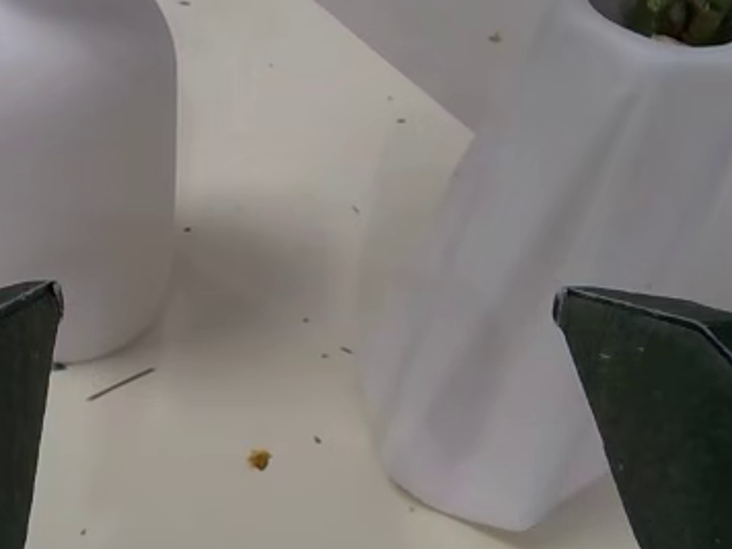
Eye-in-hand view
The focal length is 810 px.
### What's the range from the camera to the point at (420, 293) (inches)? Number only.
8.8

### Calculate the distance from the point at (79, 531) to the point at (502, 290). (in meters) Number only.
0.132

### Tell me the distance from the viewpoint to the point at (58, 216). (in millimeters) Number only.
210

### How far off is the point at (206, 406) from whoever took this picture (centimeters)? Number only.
26.0

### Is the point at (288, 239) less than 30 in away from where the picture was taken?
Yes.

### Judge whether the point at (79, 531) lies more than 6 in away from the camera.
Yes.

